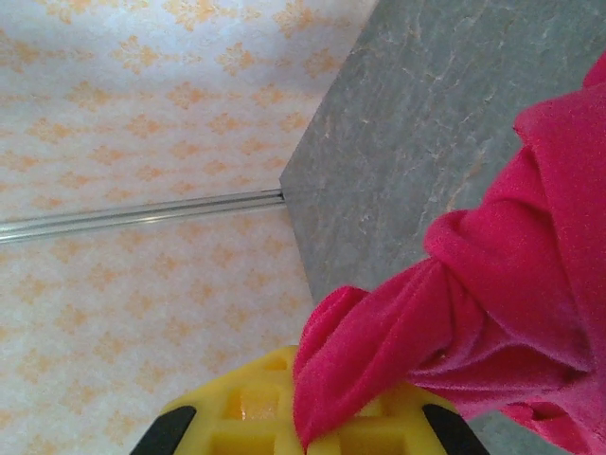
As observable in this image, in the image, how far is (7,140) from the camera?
1.677 feet

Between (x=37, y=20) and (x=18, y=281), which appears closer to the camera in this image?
(x=37, y=20)

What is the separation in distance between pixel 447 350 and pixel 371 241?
18.67 inches

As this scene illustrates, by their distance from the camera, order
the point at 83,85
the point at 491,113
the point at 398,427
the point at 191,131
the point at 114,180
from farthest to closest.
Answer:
the point at 114,180 > the point at 191,131 > the point at 83,85 > the point at 491,113 > the point at 398,427

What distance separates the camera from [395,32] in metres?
0.432

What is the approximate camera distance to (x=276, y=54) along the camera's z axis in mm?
499

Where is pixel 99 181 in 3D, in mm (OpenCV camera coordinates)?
(-375, -78, 666)

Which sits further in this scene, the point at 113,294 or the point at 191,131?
the point at 113,294

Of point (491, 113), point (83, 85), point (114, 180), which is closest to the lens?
point (491, 113)

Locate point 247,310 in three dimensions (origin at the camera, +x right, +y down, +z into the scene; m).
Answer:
(-0.131, 0.189, 0.814)

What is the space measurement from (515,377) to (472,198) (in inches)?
12.13

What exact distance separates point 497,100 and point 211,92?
0.381m

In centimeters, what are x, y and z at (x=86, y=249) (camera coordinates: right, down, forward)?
(-45.2, 5.2, 75.3)

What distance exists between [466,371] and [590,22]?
289 millimetres

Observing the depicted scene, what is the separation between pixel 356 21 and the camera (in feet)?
1.575

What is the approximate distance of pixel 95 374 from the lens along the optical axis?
67.7cm

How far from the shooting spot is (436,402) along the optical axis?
64 millimetres

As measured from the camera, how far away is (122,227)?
31.20 inches

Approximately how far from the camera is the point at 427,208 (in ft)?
1.404

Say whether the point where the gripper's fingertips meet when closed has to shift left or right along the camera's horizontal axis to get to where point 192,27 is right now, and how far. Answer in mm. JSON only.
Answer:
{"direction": "left", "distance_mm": 133}

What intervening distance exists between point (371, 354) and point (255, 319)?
0.776 m

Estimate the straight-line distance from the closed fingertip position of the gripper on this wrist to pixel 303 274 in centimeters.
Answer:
79.7

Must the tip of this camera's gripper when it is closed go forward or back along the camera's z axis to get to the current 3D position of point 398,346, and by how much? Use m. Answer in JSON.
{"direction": "back", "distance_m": 0.025}

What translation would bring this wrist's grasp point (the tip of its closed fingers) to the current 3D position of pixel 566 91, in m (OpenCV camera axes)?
(0.193, -0.134, 0.180)

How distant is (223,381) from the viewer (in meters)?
0.072

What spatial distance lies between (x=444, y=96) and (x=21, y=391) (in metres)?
0.803

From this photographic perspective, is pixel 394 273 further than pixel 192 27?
Yes
